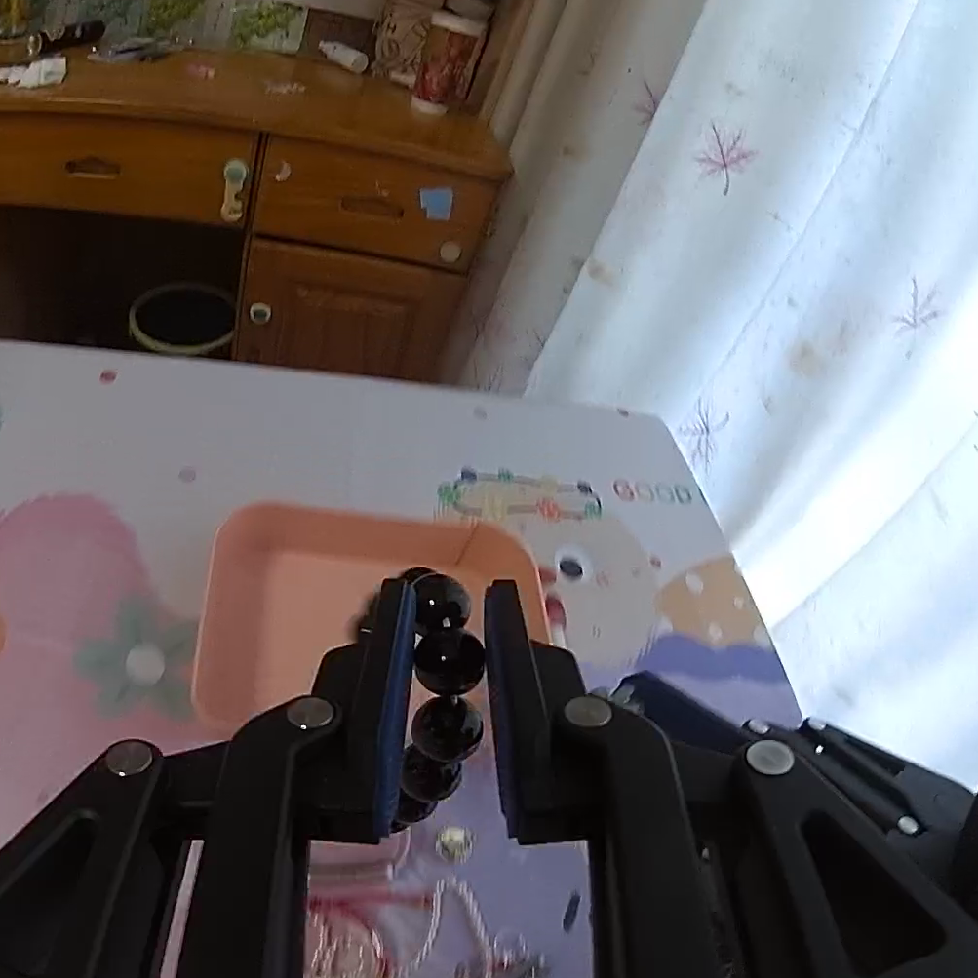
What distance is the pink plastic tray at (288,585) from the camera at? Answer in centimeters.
33.0 cm
